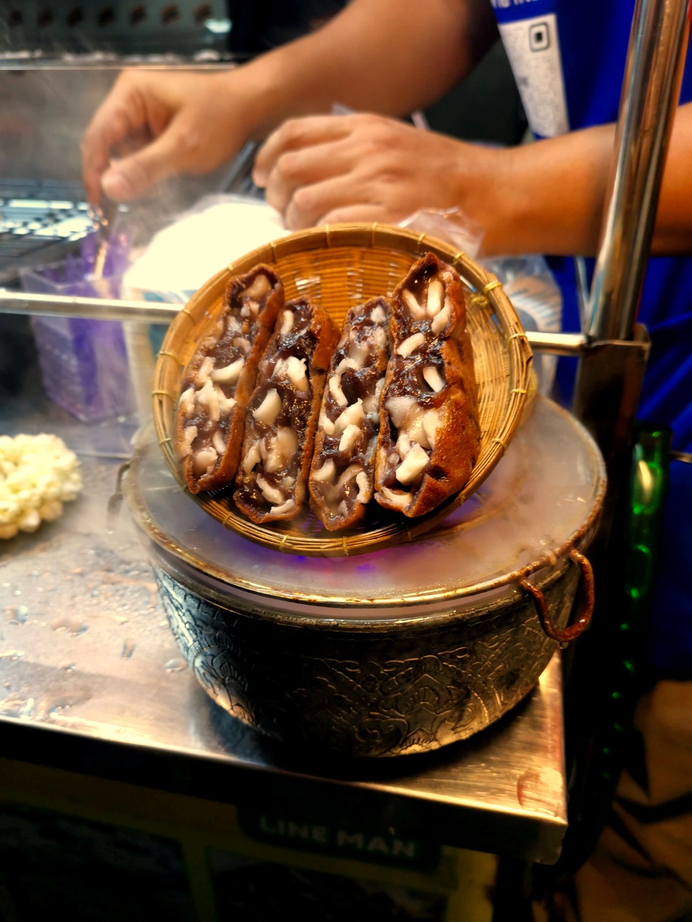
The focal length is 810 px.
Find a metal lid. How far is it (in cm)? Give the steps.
Position in the image: (419, 567)
Edges: (164, 548), (600, 505)
Size in pixels = √((600 - 164)² + (548 - 505)²) = 438 px
Real size ≈ 20.4 cm
Distance from the camera = focal length · real size / size in pixels = 810 · 20.4 / 438 = 37.7 cm
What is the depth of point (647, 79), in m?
0.382
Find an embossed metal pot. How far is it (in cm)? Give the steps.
Position in the image: (370, 629)
Edges: (178, 640), (588, 570)
Size in pixels = √((588 - 178)² + (640 - 570)²) = 416 px
Real size ≈ 18.9 cm
Distance from the camera = focal length · real size / size in pixels = 810 · 18.9 / 416 = 36.8 cm
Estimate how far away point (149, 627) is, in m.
0.484
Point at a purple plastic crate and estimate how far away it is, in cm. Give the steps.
Position in the image: (83, 342)
Edges: (85, 239), (90, 422)
Size in pixels = √((90 - 85)² + (422 - 239)²) = 183 px
Real size ≈ 14.1 cm
Distance from the camera = focal length · real size / size in pixels = 810 · 14.1 / 183 = 62.4 cm
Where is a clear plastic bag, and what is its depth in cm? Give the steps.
Position in the image: (510, 273)
Edges: (433, 210), (556, 359)
Size in pixels = √((556 - 433)² + (359 - 210)²) = 193 px
Real size ≈ 13.4 cm
Distance from the camera = focal length · real size / size in pixels = 810 · 13.4 / 193 = 56.2 cm
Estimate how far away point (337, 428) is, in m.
0.366
